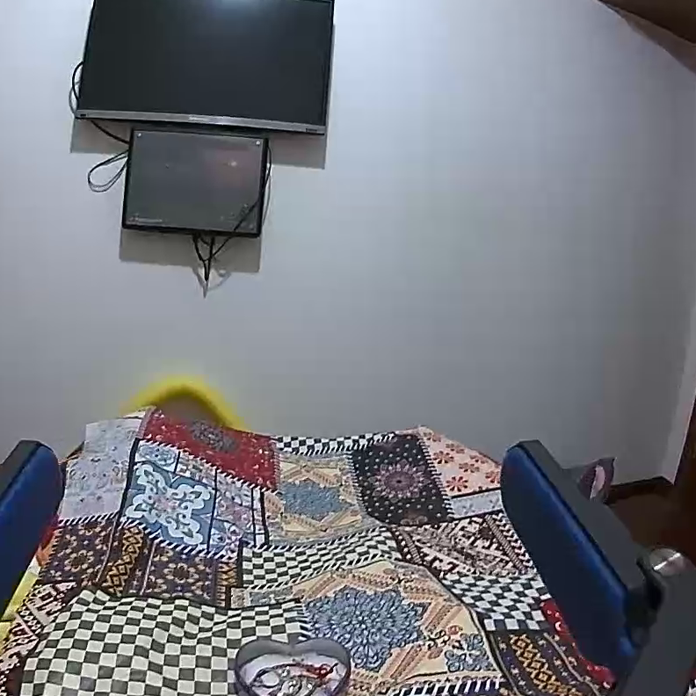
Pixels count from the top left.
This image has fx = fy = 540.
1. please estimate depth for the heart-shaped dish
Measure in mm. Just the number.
371
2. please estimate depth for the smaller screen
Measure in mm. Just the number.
1485
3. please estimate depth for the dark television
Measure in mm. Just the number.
1449
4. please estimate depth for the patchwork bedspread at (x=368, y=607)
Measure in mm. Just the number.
499
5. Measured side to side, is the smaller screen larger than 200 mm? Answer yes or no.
Yes.
